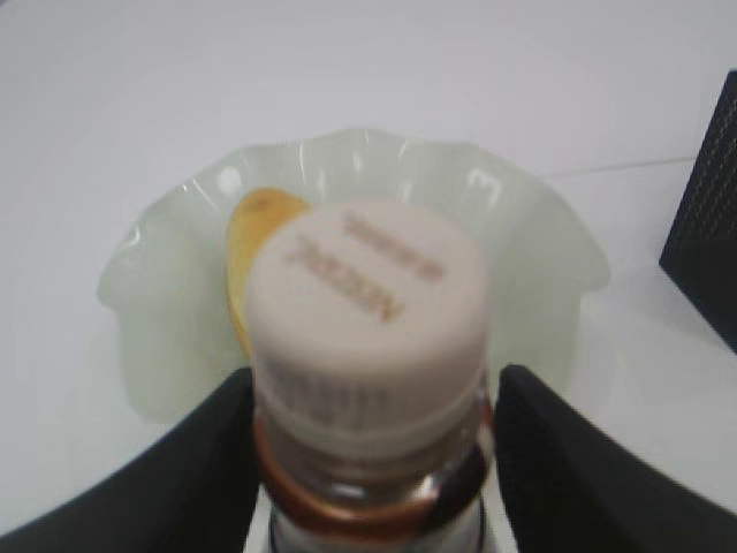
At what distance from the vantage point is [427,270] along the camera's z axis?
7.1cm

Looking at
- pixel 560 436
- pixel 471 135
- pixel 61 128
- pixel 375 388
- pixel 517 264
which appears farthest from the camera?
pixel 61 128

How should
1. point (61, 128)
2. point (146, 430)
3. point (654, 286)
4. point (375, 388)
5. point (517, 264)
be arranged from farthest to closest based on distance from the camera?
1. point (61, 128)
2. point (654, 286)
3. point (517, 264)
4. point (146, 430)
5. point (375, 388)

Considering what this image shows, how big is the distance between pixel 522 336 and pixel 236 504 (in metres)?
0.177

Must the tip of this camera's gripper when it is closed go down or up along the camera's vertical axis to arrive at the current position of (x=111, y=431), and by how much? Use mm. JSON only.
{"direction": "down", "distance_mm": 45}

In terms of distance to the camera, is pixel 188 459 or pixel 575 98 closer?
pixel 188 459

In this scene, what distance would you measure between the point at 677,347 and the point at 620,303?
3.5cm

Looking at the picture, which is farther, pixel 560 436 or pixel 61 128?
pixel 61 128

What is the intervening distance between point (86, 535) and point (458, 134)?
1.379 feet

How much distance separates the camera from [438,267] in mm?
71

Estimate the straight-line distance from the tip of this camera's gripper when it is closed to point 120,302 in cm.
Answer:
16.3

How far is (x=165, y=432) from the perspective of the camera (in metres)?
0.248

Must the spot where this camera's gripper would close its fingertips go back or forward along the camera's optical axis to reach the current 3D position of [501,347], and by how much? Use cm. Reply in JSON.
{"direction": "forward", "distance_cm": 14.1}

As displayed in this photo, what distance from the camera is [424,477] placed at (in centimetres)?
7.7

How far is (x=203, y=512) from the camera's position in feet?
0.271

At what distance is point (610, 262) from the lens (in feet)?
1.070

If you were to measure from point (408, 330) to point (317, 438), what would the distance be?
0.064ft

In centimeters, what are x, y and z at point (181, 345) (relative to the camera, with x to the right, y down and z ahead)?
(-7.9, 3.7, 23.8)

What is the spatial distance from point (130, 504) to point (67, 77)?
1.972 ft

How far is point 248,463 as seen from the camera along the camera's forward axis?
106mm

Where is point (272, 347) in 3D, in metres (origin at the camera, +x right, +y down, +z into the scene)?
(-0.012, 0.011, 0.068)

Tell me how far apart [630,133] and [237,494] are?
433mm

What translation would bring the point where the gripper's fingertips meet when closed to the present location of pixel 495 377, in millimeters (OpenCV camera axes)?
(54, 21, 131)

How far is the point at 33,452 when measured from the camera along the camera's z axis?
0.243 m

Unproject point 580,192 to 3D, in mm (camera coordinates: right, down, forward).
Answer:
(142, -43, 382)

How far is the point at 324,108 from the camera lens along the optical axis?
0.493 meters
